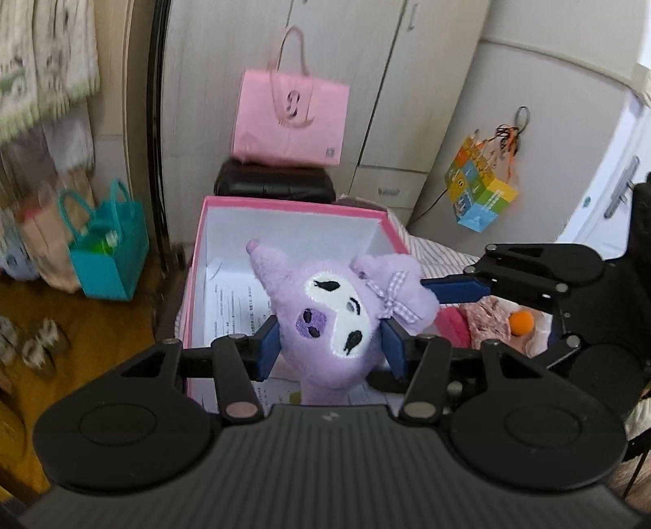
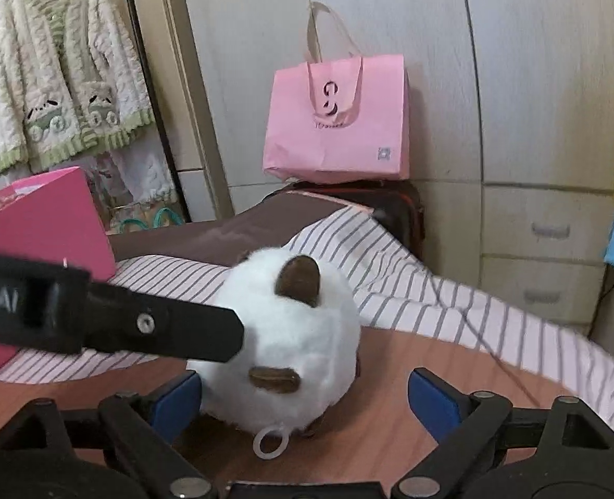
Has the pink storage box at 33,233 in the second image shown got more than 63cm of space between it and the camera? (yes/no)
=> No.
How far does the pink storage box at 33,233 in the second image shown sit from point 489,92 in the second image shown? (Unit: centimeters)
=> 84.3
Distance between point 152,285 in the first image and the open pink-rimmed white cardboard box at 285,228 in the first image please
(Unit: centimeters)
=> 95.6
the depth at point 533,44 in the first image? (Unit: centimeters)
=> 64.4
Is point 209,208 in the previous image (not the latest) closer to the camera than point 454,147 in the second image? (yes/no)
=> Yes.
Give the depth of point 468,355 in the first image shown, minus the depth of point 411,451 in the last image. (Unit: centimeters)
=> -5.0
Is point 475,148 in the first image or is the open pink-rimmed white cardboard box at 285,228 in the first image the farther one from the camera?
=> point 475,148 in the first image
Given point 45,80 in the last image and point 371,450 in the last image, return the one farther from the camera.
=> point 45,80 in the last image
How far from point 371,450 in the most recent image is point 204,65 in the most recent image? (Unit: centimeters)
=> 106.4
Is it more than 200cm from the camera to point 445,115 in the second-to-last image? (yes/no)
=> No.
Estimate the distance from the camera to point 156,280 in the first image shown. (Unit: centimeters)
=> 104.9
